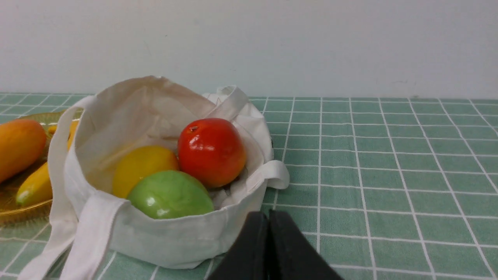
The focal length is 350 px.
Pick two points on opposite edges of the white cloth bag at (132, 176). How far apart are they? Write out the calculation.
Actual span: about 21.8 cm
Edges: (52, 185), (275, 160)
Apparent span = sqrt((275 - 52)^2 + (185 - 160)^2) = 224 px
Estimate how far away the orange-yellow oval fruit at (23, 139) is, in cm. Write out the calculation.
Actual span: about 7.0 cm
Edges: (23, 119), (23, 170)
Apparent span = 170 - 119 = 51 px
Distance = focal length * actual span / apparent span = 350 * 7.0 / 51 = 48.0 cm
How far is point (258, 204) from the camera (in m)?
0.349
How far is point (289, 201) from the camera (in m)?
0.398
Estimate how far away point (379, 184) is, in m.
0.417
